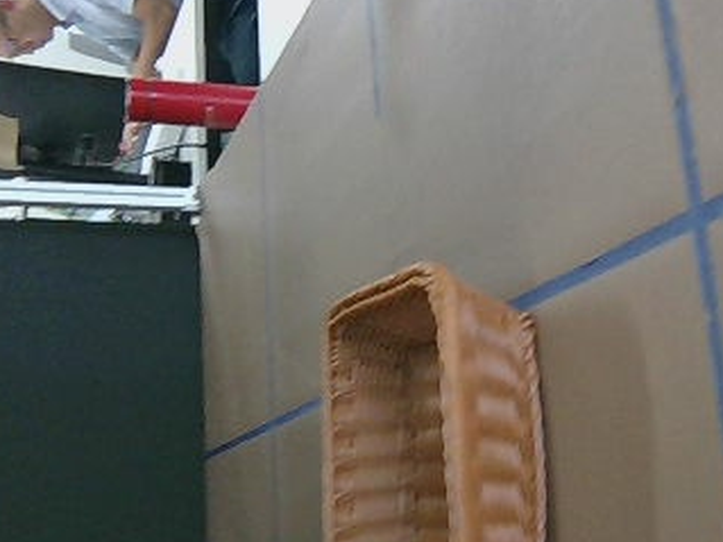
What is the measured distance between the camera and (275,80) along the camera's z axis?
1.22 meters

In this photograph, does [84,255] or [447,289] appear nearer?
[447,289]

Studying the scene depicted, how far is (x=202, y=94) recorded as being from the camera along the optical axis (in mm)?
1535

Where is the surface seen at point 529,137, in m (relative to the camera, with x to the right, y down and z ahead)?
(0.101, -0.080, 0.621)

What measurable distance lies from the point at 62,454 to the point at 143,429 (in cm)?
11.3

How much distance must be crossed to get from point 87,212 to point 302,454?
708mm

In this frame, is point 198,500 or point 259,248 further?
point 198,500

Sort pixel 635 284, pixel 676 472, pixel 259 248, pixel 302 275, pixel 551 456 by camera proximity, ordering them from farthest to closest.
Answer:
1. pixel 259 248
2. pixel 302 275
3. pixel 551 456
4. pixel 635 284
5. pixel 676 472

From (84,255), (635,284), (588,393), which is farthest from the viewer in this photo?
(84,255)

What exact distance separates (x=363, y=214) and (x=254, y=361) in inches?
16.92

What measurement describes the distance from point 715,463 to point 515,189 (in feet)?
0.79

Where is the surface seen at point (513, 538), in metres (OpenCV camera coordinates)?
(0.083, 0.146, 0.570)

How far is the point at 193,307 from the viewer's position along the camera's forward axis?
1633mm

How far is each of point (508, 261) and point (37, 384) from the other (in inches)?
42.02

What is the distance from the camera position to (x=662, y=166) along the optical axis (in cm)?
48.8

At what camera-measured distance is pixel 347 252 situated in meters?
0.95

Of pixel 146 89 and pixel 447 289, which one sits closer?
pixel 447 289

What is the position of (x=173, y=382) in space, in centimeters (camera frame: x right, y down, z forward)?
(-27.5, 16.3, 160.0)

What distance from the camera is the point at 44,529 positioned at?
151.2 cm

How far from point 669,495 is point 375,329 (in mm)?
310

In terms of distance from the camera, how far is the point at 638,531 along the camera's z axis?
19.90 inches

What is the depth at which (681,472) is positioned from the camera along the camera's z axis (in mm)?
474

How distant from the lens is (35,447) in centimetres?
153.2
